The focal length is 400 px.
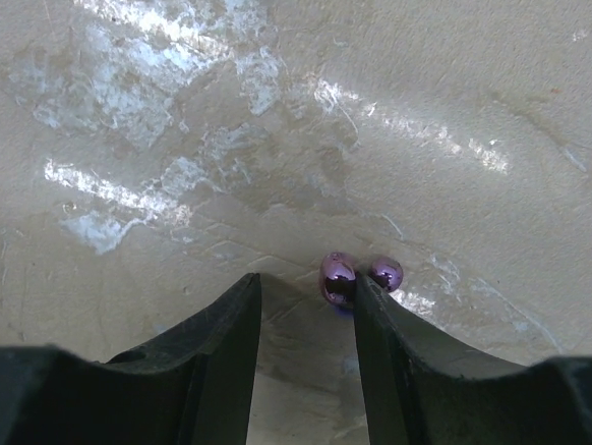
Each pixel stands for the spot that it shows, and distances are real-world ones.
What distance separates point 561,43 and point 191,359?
0.150 m

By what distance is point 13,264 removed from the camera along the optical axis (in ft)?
0.511

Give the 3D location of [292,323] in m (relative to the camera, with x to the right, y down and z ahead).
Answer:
(-0.001, 0.039, 0.155)

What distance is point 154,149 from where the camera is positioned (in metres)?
0.145

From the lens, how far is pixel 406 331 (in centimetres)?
8.8

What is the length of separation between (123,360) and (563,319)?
0.156 meters

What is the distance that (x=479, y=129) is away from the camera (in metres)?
0.138

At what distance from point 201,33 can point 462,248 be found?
11.9 centimetres

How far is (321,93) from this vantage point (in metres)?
0.139

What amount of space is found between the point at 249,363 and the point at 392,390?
53 mm

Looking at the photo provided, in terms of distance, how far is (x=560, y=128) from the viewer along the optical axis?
5.38 inches

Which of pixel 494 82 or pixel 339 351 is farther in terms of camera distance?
pixel 339 351

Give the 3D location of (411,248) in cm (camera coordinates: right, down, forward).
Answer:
(4.3, 1.0, 14.7)

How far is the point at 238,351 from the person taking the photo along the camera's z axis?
102 millimetres

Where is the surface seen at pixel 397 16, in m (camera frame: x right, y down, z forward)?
(0.034, -0.068, 0.133)

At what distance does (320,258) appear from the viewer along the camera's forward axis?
0.149 m

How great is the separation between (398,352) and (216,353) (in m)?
0.036

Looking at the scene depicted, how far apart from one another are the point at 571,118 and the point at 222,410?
0.145 metres

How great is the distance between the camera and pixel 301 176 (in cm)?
14.4
